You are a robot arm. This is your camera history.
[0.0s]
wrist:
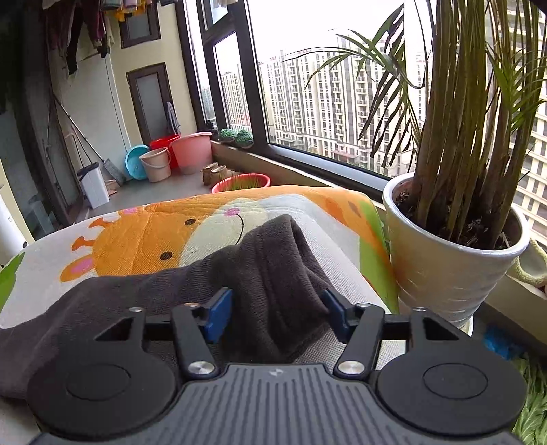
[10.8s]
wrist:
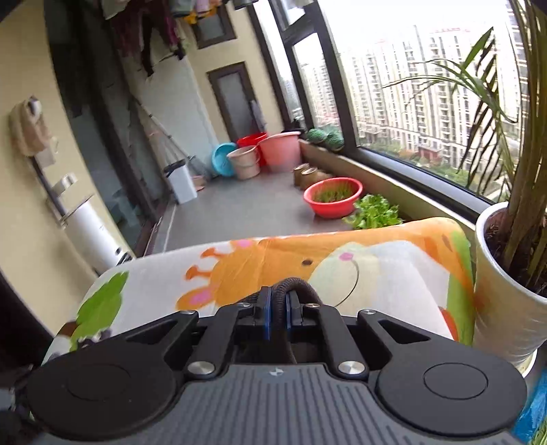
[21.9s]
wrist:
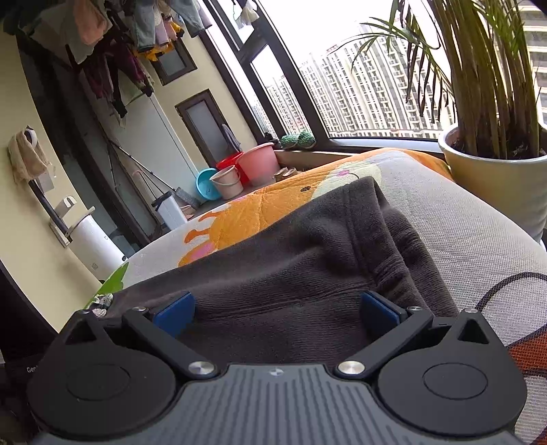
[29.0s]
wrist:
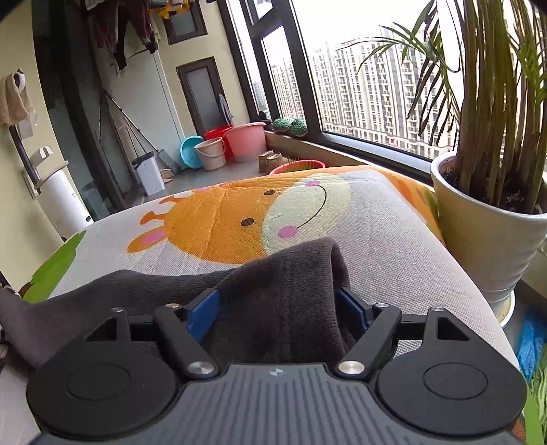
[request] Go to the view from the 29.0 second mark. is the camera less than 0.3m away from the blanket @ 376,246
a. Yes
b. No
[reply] a
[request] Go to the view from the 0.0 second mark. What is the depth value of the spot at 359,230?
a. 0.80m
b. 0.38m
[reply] b
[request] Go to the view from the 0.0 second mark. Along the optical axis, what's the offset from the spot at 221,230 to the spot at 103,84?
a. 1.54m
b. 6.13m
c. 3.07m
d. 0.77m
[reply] a
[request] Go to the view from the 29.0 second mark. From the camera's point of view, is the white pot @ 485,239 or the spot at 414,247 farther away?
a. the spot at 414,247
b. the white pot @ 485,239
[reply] b
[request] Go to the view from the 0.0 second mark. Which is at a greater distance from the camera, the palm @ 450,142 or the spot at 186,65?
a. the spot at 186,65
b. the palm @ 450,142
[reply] a
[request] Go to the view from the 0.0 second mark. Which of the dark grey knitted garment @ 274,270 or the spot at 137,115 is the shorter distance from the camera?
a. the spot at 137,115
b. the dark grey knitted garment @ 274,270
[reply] b
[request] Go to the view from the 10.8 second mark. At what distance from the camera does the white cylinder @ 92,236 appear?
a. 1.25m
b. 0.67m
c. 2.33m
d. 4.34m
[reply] b
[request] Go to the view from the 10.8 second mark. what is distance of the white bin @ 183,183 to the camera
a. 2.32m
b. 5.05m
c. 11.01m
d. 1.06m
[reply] a
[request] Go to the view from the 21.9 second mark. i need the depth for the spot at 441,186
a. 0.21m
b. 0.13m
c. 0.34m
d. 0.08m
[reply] a
